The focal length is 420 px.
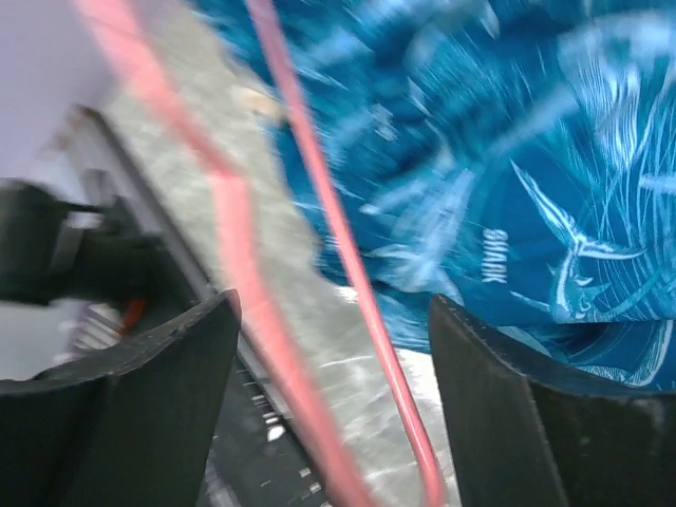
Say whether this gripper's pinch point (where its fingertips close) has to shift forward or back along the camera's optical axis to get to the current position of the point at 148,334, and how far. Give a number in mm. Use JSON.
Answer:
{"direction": "back", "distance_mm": 46}

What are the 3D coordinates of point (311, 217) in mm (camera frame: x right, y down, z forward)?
(-23, -23, 274)

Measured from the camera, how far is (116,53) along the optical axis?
0.526 metres

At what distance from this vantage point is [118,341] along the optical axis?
38.0 cm

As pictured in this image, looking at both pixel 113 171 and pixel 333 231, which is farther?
pixel 113 171

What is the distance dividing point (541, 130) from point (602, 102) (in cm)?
2.4

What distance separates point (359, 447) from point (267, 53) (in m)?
0.251

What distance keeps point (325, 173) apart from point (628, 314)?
176mm

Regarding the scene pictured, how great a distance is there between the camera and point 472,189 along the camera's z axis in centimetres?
18.7

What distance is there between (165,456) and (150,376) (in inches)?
0.86

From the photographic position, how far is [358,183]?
0.812 ft

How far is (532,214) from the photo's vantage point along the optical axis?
0.562 ft

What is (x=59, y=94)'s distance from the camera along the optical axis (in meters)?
0.522

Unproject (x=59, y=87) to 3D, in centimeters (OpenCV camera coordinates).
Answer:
(-36.2, -20.7, 51.7)

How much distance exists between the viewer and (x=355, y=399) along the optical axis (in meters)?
0.260

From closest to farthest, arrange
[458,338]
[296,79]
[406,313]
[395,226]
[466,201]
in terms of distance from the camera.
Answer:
[458,338]
[466,201]
[395,226]
[406,313]
[296,79]

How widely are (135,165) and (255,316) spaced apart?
0.254m

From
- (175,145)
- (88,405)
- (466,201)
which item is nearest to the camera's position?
(88,405)

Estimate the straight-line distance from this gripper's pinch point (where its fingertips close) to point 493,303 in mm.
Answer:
78

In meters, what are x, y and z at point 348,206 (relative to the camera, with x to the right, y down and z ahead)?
(0.001, -0.026, 0.243)

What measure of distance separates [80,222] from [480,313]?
16.70 inches

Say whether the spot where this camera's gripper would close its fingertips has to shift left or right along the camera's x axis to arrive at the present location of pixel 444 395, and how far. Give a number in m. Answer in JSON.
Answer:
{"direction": "right", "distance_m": 0.036}

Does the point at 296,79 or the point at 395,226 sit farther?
the point at 296,79

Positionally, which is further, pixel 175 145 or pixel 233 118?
pixel 175 145

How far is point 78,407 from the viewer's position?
6.4 centimetres

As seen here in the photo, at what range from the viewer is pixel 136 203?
16.89 inches

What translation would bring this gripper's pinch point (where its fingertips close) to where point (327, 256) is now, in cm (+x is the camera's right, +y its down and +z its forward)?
(-0.6, -1.6, 10.3)
